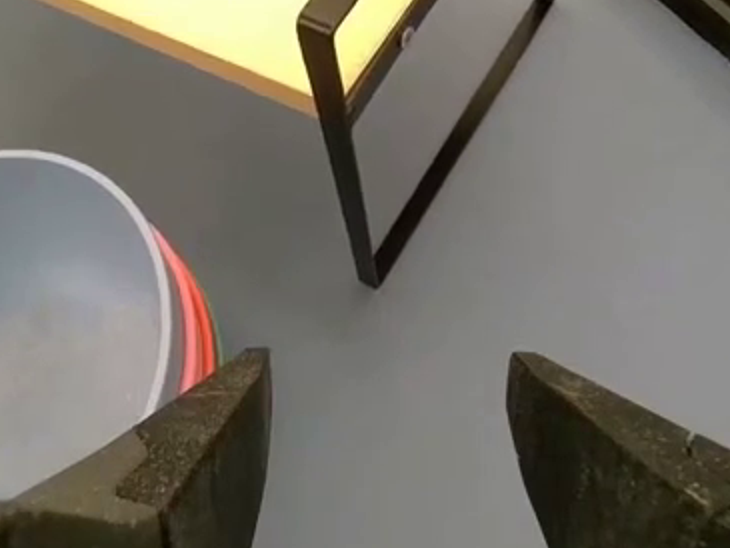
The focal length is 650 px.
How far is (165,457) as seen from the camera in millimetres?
68

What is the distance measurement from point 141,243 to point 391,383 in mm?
143

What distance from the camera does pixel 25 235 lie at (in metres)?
0.249

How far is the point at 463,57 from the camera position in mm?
386

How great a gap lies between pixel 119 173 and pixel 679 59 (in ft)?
1.072

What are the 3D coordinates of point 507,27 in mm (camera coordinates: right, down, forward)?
(84, -148, 391)

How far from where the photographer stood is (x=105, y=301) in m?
0.257

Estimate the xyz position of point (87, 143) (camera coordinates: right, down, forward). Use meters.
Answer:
(-0.173, -0.081, 0.392)

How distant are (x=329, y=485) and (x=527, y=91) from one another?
0.784 ft

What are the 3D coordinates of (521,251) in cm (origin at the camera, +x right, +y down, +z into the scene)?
(7.8, -1.2, 33.0)

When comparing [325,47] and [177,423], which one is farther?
[325,47]

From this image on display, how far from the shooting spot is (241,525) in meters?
0.090

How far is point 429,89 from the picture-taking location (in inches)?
14.91

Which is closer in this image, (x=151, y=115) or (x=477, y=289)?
(x=477, y=289)

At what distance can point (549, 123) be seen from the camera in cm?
36.0

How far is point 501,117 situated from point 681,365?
15.9cm

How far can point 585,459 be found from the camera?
0.270 feet

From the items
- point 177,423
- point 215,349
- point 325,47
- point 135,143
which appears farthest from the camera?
point 135,143

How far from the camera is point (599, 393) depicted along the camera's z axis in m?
0.088

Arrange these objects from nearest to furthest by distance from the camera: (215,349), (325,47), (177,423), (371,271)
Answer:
(177,423)
(325,47)
(215,349)
(371,271)

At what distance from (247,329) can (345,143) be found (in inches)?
6.07

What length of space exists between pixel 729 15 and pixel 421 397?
0.865 ft

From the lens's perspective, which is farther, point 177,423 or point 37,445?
point 37,445
